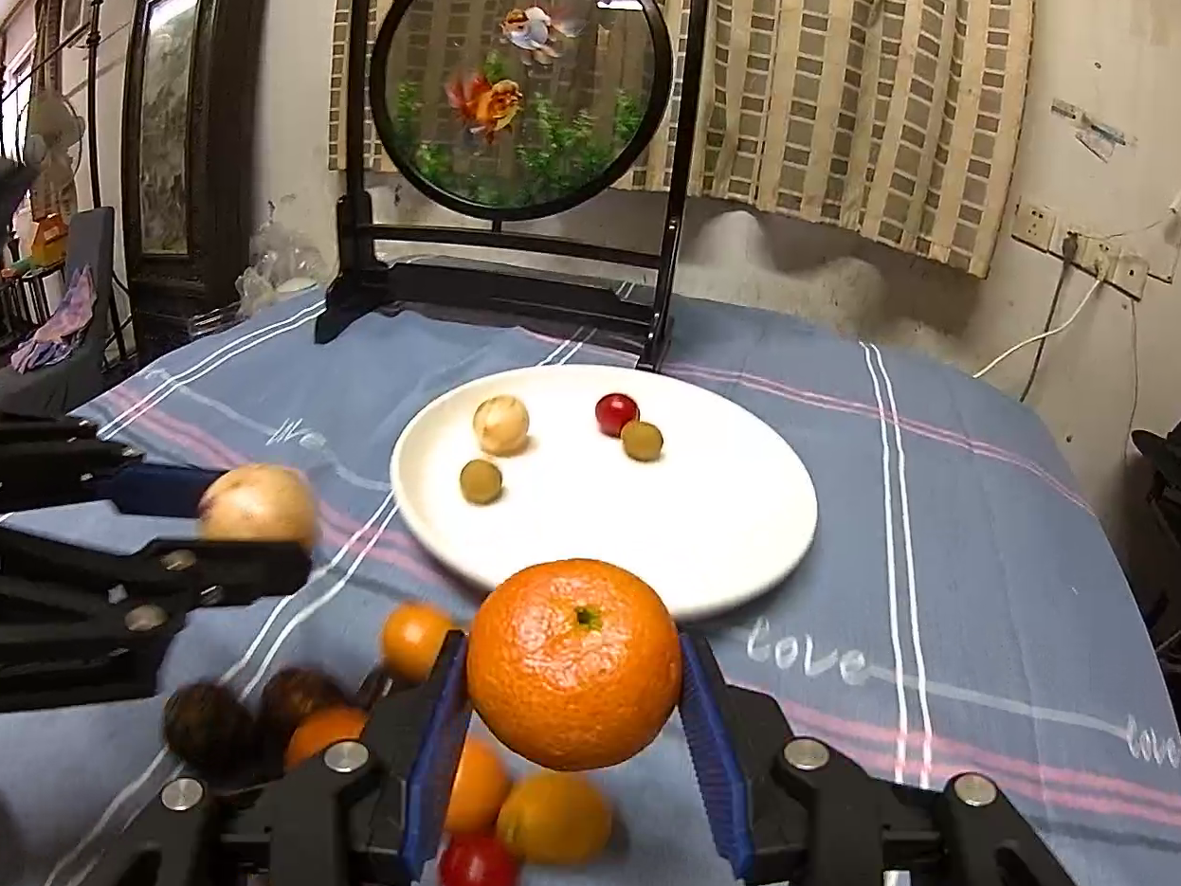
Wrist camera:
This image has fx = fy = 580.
Can I get the width of the big orange at (573, 655)? In centimeters, please.

4.1 centimeters

Estimate the distance from the camera to the white plate. In centimeters, please.

34.7 centimeters

For the log: distance between the white plate at (710, 522) and the red fruit at (479, 873)? In centimeters, please.

24.3 centimeters

